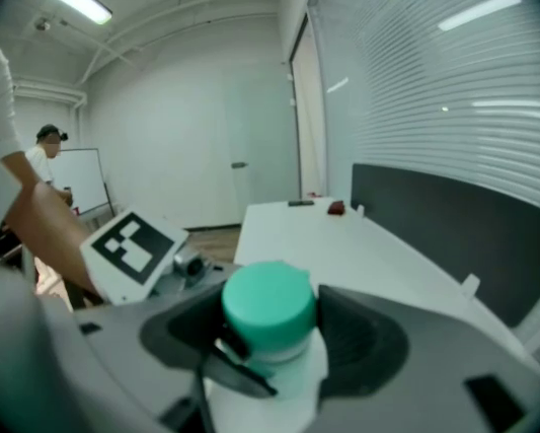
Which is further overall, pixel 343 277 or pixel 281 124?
pixel 281 124

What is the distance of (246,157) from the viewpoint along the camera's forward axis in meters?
1.911

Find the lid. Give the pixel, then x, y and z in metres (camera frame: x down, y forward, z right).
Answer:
[268, 301], at (0.048, 0.080, 0.000)

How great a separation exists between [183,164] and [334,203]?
2.231m

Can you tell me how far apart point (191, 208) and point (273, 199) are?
1.341 metres

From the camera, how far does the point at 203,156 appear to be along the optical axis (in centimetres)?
207.3

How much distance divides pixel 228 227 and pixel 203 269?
7.981ft

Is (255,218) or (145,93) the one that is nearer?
(255,218)

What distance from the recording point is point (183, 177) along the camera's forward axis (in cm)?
215.4

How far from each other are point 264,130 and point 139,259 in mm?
2049

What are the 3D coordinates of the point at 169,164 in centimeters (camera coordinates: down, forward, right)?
(-80.7, 206.2, -157.6)

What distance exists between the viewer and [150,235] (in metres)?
0.114

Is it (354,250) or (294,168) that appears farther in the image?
(294,168)

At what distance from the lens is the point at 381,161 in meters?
0.541

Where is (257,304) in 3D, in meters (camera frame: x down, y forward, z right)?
(0.050, 0.079, -0.007)

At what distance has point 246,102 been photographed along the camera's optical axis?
1.658m

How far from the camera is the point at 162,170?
2082mm

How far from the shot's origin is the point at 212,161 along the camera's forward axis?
211.1 centimetres
